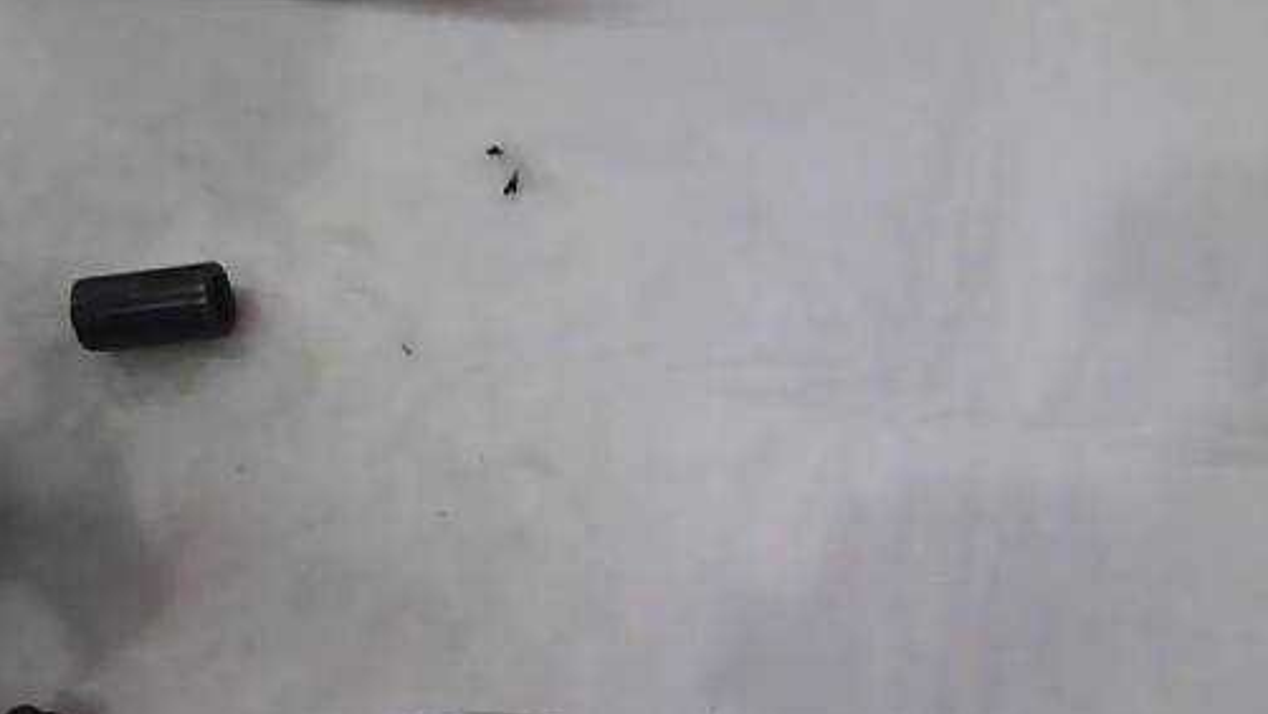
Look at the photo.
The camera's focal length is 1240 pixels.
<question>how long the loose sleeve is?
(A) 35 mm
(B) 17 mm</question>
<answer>(A) 35 mm</answer>
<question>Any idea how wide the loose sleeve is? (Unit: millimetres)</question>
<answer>16 mm</answer>
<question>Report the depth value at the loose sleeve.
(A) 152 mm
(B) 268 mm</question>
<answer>(B) 268 mm</answer>
